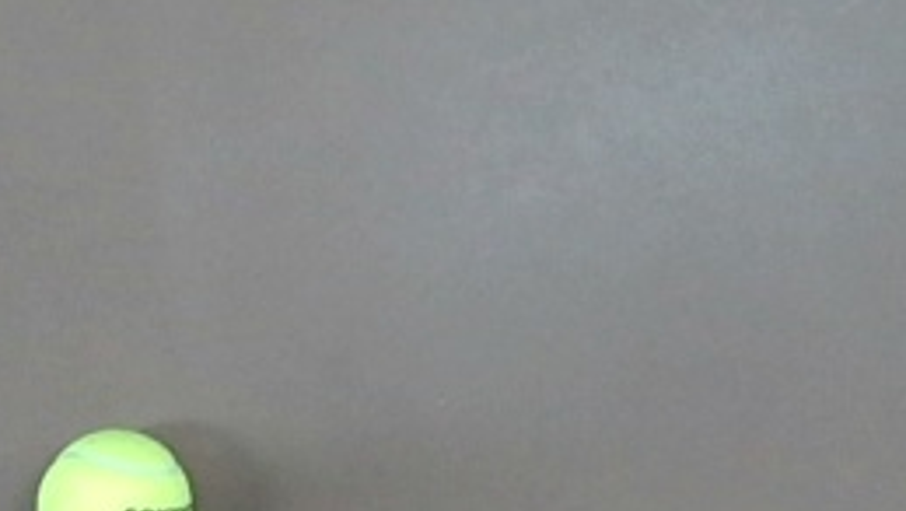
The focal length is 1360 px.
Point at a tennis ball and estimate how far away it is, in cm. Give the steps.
Pixel: (120, 491)
Opposite edges: (36, 507), (190, 507)
Apparent size = 190 - 36 = 154 px
True size ≈ 6.7 cm
Distance = focal length × true size / apparent size = 1360 × 6.7 / 154 = 59.2 cm
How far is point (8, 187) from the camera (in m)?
0.629
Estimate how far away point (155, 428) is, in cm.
64.0
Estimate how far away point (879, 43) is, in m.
0.620
